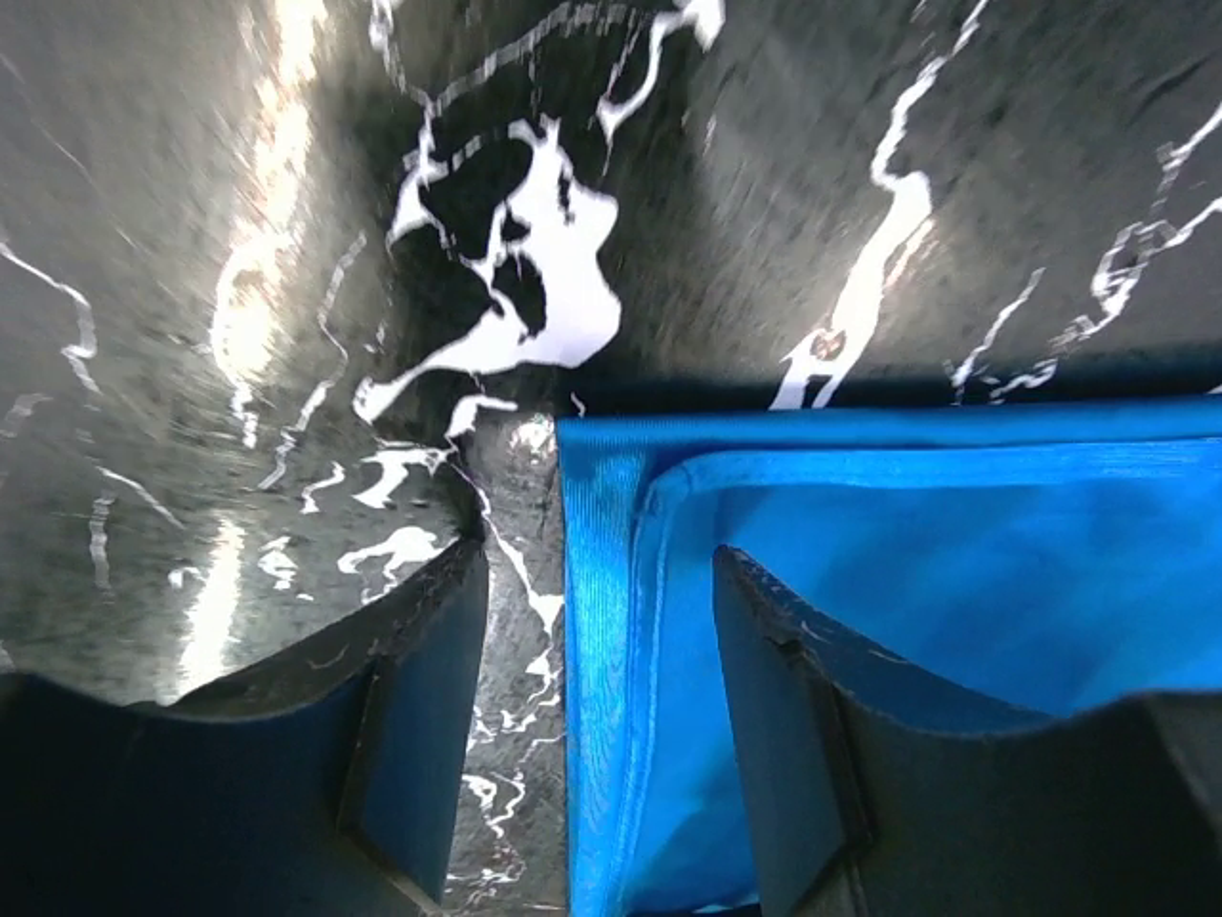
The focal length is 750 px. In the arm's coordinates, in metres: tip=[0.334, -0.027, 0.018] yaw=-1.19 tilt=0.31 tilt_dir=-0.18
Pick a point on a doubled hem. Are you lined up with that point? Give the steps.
Doubled hem: pixel (602, 574)
Where the gripper would land: (602, 556)
Gap right in the picture ≈ 0.000 m
Gap up in the picture ≈ -0.005 m
Picture right, in the arm's axes = (cos(yaw), sin(yaw)) = (cos(-1.19), sin(-1.19)) = (0.372, -0.928)
Picture up, in the arm's axes = (-sin(yaw), cos(yaw)) = (0.928, 0.372)
Move = gap right × picture right + gap up × picture up = 0.000 × (0.372, -0.928) + (-0.005) × (0.928, 0.372) = (-0.005, -0.002) m
New position = tip + move = (0.334, -0.027) + (-0.005, -0.002) = (0.329, -0.029) m
Length of the move = √((-0.005)² + (-0.002)²) = 0.005 m
Lined up (within 0.02 m)? 0.005 < 0.02, so yes
